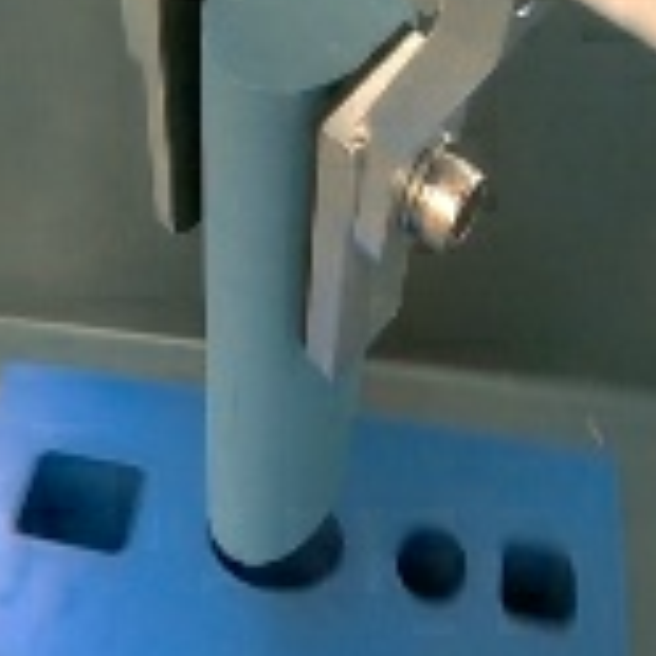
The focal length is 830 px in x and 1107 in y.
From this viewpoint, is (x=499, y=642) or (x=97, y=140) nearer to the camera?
(x=499, y=642)

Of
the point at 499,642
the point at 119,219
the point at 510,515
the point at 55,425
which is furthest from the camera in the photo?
the point at 119,219

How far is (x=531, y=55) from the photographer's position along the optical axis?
0.314 meters

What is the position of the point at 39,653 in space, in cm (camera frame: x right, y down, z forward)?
(-9.2, 7.8, 24.9)

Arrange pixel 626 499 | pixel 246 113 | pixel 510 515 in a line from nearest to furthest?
pixel 246 113 < pixel 510 515 < pixel 626 499

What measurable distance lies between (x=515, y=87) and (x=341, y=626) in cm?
16.4

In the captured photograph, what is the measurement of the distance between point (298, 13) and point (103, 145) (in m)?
0.250

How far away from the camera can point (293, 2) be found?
130 millimetres

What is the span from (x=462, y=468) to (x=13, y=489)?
159mm

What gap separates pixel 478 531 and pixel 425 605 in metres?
0.028

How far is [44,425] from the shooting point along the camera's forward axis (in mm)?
299

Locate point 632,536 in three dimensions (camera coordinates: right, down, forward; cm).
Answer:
(11.8, 6.2, 33.4)

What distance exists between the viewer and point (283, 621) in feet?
0.844

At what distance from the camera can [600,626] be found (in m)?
0.258

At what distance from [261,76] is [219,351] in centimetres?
4.8

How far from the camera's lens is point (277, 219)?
0.433ft

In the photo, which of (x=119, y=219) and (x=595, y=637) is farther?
(x=119, y=219)

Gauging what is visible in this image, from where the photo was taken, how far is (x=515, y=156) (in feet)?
1.092

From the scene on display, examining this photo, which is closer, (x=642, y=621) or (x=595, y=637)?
(x=595, y=637)

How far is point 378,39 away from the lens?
4.96 inches

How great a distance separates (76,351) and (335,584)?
182 mm

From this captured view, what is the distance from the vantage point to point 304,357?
0.497 ft

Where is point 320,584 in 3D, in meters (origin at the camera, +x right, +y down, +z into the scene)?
(-0.003, 0.063, 0.265)
